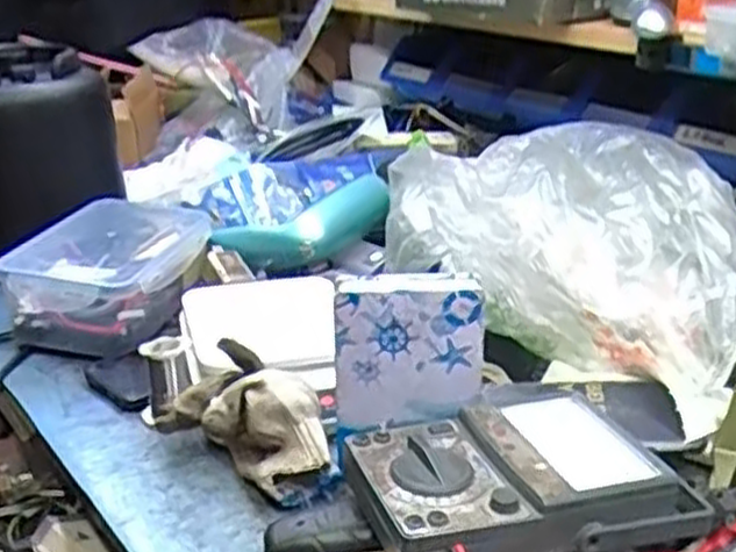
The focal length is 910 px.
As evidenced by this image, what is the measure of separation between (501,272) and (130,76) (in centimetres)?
71.8

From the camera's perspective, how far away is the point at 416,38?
46.52 inches

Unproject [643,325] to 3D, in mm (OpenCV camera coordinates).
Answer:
(186, 34, 608)

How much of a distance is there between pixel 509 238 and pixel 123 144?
0.800m

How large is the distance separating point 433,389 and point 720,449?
0.677ft

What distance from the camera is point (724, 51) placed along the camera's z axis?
722 mm

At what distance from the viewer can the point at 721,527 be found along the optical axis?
1.844 feet

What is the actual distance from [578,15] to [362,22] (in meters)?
0.491

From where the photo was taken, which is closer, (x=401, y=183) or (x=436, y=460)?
(x=436, y=460)

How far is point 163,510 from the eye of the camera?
0.614 meters

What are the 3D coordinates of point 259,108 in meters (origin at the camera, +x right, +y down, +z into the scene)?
(-0.145, -0.225, 1.230)

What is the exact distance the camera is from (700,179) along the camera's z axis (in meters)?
0.694

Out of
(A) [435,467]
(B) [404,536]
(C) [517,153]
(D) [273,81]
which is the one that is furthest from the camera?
(D) [273,81]

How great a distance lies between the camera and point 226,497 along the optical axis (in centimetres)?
62.2

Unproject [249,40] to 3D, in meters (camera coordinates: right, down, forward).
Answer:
(-0.183, -0.365, 1.418)

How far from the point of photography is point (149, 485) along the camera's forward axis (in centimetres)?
64.2

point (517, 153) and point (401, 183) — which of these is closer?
point (517, 153)

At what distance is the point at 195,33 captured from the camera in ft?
4.424

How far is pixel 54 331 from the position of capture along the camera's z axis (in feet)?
2.662

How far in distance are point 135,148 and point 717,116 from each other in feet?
2.627

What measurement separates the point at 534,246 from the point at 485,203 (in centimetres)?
5.1

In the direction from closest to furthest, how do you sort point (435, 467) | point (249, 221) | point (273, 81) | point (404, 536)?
point (404, 536) < point (435, 467) < point (249, 221) < point (273, 81)

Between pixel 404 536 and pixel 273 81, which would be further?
pixel 273 81
